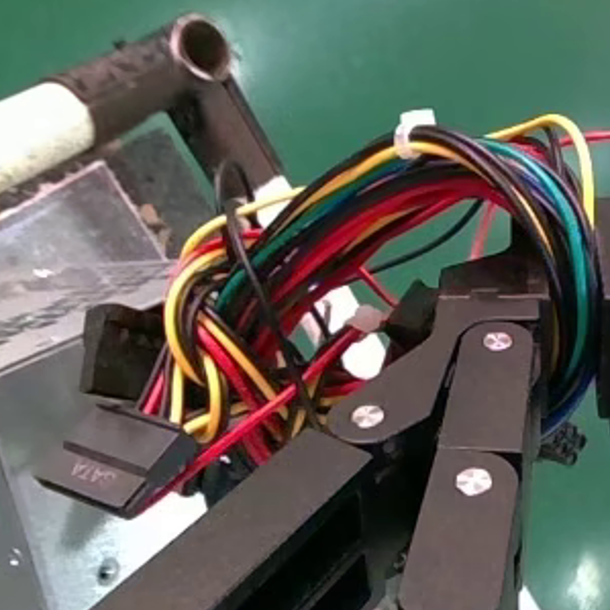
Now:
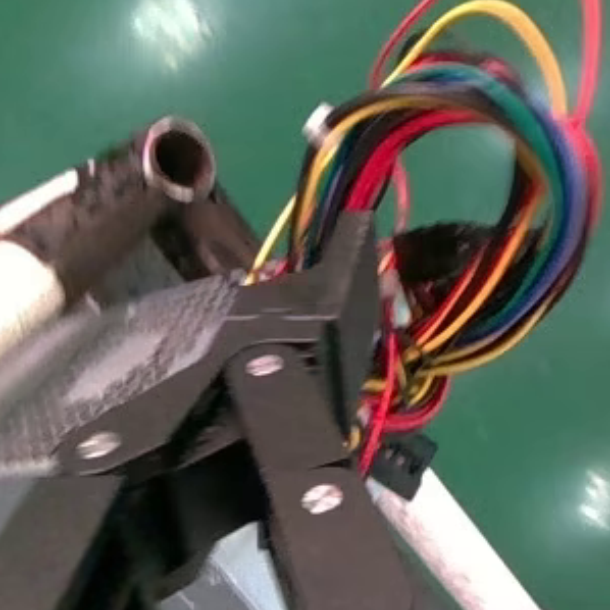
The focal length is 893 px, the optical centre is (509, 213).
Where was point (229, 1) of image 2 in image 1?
[263, 29]
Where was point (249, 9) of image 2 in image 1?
[282, 38]
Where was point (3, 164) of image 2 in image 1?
hidden
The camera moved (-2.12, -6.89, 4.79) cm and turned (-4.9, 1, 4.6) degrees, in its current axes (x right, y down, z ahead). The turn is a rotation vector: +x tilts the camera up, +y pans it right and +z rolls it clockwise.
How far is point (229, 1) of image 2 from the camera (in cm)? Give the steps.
Match in image 1: (263, 29)
Lens distortion: small
Corrected for the turn = (263, 29) rotated by (4.9, -1, -4.6) degrees = (223, -32)
Disparity in y = -32 − 1 = -33 px
Pixels from centre = -32 − 213 = -245 px
Depth = (focal length × move down − pixels from centre × move ahead) ÷ disparity = (893 × (-6.89) − (-245) × 4.79) ÷ (-33) = (-6152.77 − (-1173.55)) ÷ (-33) = -4979.22 ÷ (-33) = 150.9 cm
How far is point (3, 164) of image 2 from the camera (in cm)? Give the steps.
Match in image 1: hidden, so can't triangulate
Depth by eye ≈ 117.8 cm
